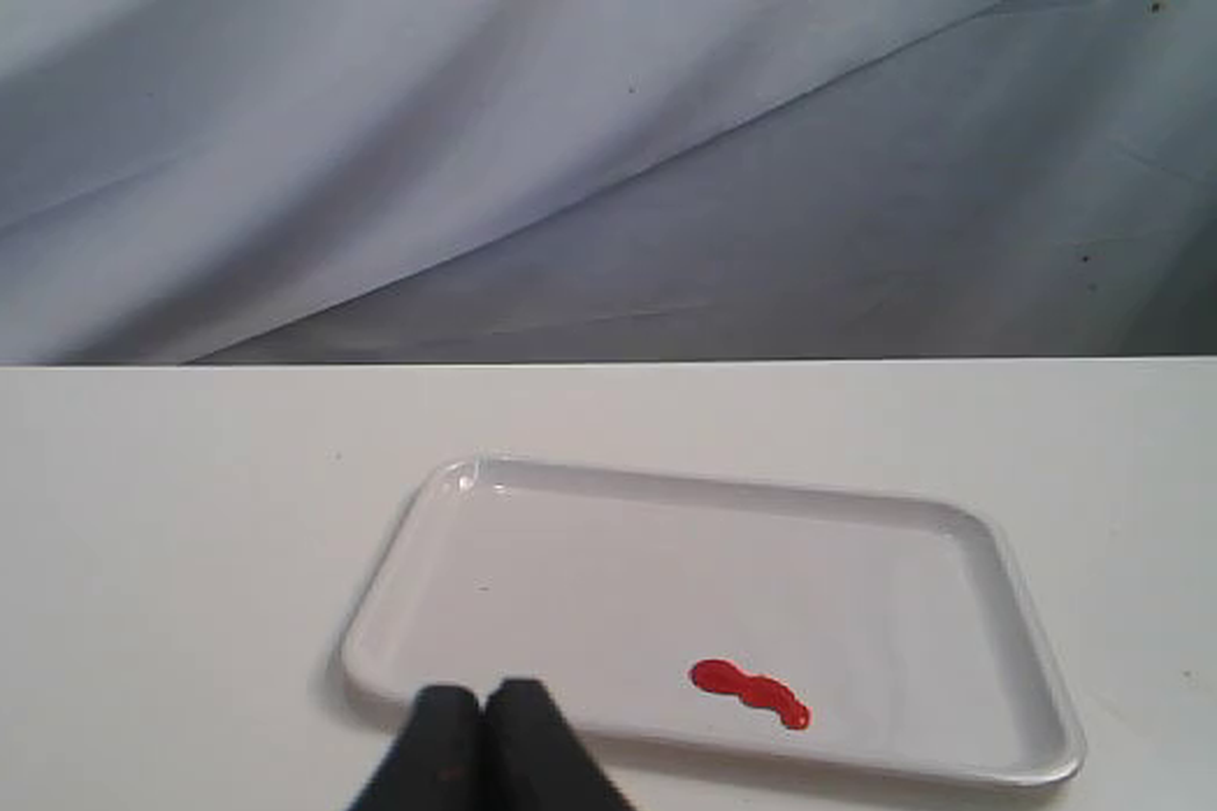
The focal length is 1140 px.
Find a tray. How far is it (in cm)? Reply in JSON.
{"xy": [546, 558], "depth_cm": 51.1}
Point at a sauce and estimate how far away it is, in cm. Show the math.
Location: (751, 691)
Opposite edges: (695, 665), (812, 717)
Apparent size = sqrt((812 - 695)^2 + (717 - 665)^2) = 128 px
Real size: about 4.7 cm
Depth = focal length * real size / apparent size = 1140 * 4.7 / 128 = 41.9 cm
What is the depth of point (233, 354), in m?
1.153
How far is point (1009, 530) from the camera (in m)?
0.529
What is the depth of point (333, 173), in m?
1.063
